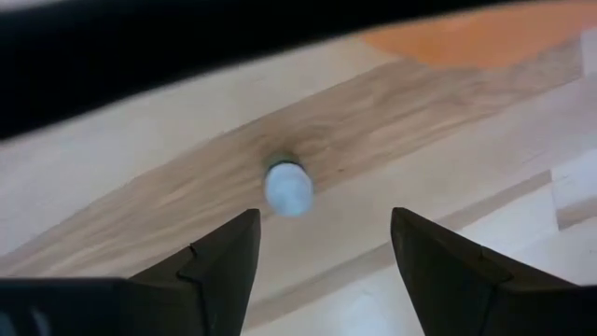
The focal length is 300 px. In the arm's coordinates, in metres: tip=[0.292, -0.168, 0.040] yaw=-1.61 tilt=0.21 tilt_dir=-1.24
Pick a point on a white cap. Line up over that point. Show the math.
White cap: pixel (289, 185)
Where the gripper would land: (302, 182)
Offset right in the image ≈ -0.011 m
Offset up in the image ≈ 0.012 m
Image right, in the arm's axes = (cos(yaw), sin(yaw)) = (cos(-1.61), sin(-1.61)) = (-0.039, -0.999)
Image up, in the arm's axes = (-sin(yaw), cos(yaw)) = (0.999, -0.039)
Move = offset right · image right + offset up · image up = -0.011 · (-0.039, -0.999) + 0.012 · (0.999, -0.039) = (0.012, 0.011) m
Target = tip + move = (0.292, -0.168) + (0.012, 0.011) = (0.304, -0.157) m
Distance to move = √(0.012² + 0.011²) = 0.016 m
Lined up to begin with (within 0.02 m)? 0.016 < 0.02, so yes
